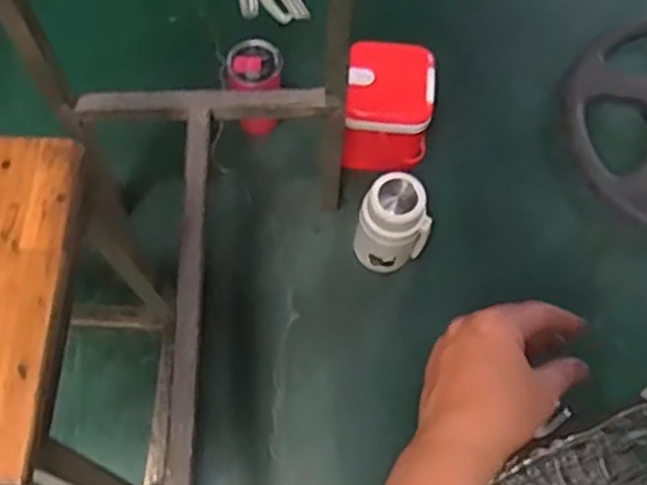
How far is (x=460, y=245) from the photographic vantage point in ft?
4.280

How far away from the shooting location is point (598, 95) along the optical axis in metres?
1.400

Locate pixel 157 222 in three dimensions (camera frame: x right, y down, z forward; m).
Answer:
(-0.287, -0.035, 1.275)

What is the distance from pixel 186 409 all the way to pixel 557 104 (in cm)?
89.6

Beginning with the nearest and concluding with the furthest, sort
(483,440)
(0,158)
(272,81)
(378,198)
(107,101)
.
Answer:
(483,440) → (0,158) → (107,101) → (378,198) → (272,81)

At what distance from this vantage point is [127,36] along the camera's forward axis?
4.771 feet

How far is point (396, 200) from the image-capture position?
109.9 centimetres

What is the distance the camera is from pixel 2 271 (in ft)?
2.001

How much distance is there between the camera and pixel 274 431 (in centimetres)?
116.3

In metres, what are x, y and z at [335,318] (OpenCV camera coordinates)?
(0.020, 0.124, 1.227)

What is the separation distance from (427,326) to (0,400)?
32.23 inches

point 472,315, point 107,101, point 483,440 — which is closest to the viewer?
point 483,440

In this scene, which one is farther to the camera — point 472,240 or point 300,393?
point 472,240

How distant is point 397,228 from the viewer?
3.729 ft

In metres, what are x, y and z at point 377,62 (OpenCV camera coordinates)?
(0.087, -0.287, 1.193)

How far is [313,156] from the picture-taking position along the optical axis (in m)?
1.294

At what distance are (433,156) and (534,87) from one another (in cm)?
23.0

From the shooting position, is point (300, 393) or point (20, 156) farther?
point (300, 393)

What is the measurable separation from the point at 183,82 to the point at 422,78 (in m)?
0.518

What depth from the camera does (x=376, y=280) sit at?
1270 mm

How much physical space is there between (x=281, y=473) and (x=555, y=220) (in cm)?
64.0

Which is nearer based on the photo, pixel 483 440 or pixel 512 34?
pixel 483 440

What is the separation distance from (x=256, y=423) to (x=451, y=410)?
32.07 inches
